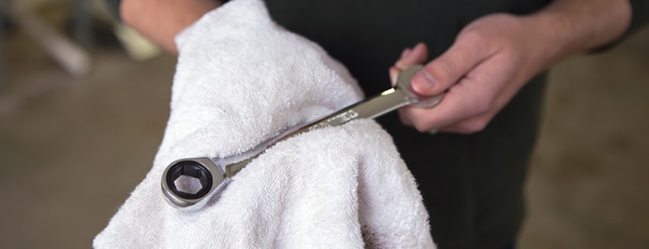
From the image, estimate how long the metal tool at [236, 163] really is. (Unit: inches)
8.3 inches
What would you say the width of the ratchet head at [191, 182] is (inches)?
1.4 inches
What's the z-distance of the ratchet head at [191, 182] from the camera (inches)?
29.7 inches
